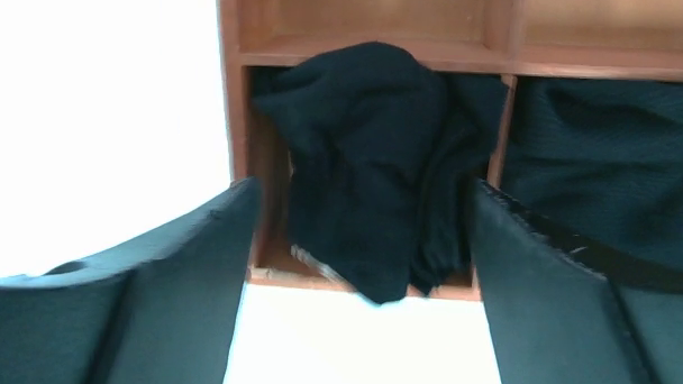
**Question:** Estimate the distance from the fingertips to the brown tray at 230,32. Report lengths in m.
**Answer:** 0.062

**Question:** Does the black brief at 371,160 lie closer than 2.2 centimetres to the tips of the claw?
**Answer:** Yes.

